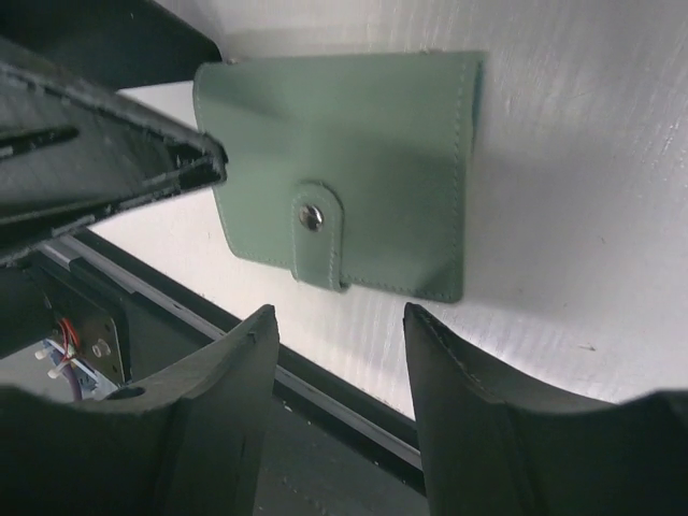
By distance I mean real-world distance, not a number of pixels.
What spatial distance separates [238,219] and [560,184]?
0.386 feet

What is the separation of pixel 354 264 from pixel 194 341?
146 millimetres

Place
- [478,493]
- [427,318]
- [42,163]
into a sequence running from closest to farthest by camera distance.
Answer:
1. [478,493]
2. [42,163]
3. [427,318]

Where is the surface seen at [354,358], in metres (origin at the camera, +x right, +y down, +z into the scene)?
(0.004, 0.042, 0.187)

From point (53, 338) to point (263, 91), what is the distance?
31.5 centimetres

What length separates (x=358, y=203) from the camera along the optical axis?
0.14 metres

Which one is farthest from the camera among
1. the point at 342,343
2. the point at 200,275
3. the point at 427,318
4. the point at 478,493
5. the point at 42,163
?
the point at 200,275

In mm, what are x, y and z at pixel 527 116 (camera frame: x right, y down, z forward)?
(51, -41, 116)

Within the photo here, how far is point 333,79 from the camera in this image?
13.0cm

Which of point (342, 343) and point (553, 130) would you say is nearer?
point (553, 130)

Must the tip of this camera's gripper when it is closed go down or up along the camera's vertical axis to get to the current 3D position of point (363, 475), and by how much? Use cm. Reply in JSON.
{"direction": "down", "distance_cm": 8.9}

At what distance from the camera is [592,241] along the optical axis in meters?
0.12

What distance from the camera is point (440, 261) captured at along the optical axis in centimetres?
13.6

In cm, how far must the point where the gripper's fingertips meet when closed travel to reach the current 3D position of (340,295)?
2.6

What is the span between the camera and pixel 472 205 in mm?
134

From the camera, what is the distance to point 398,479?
19.7 cm

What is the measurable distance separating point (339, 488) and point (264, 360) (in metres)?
0.14

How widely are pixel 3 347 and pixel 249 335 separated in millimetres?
291

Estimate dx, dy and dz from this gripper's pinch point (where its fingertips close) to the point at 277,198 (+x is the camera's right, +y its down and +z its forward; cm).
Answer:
(-2.4, -4.2, 0.7)

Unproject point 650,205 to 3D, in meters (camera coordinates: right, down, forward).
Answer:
(0.080, -0.015, 0.109)

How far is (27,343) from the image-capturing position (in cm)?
31.2

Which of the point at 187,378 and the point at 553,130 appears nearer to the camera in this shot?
the point at 187,378

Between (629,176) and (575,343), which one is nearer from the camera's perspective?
(629,176)

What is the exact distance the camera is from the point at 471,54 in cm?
11.7

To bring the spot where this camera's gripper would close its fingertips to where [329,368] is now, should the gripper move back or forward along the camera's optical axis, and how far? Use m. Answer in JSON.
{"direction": "forward", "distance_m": 0.049}

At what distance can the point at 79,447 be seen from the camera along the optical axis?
4.2 cm
